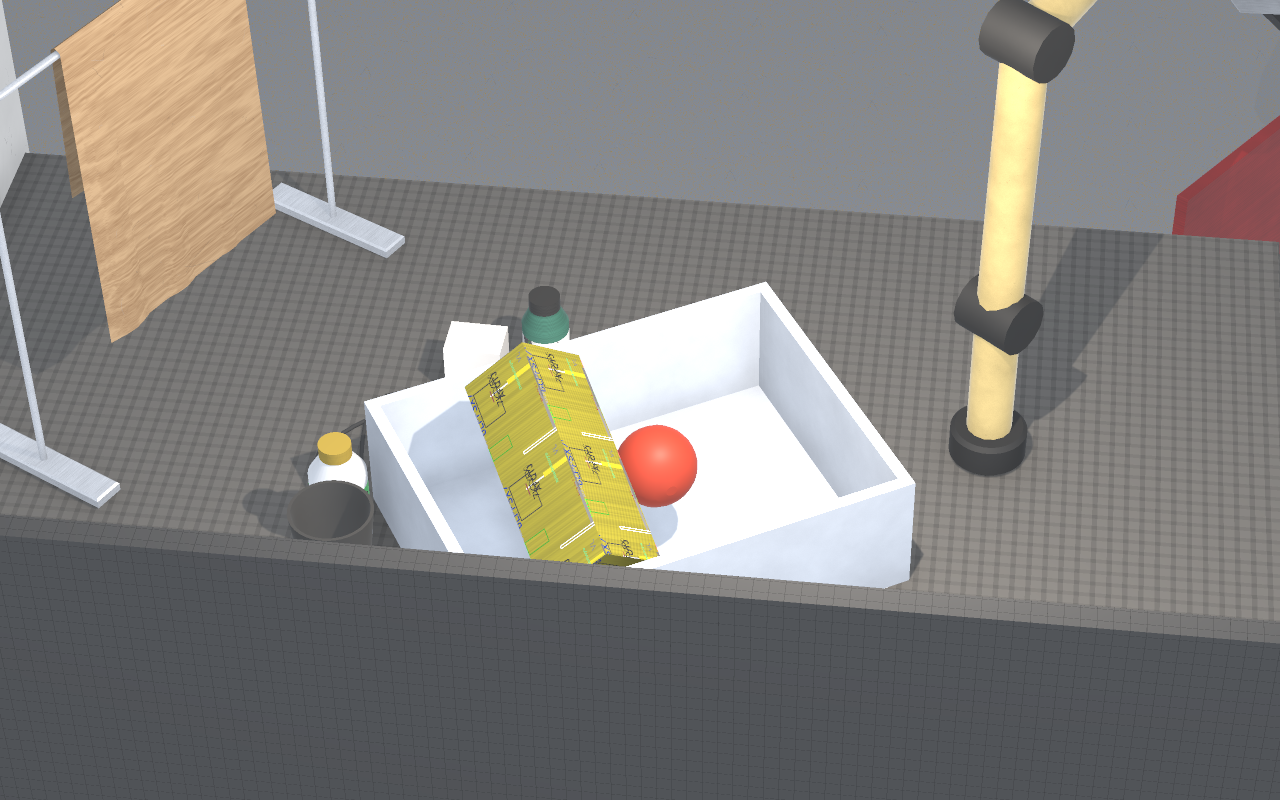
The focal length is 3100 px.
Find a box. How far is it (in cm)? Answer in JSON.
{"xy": [558, 460], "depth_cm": 264.3}
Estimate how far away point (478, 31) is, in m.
4.92
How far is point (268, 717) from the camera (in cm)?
219.8
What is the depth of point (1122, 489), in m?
2.86
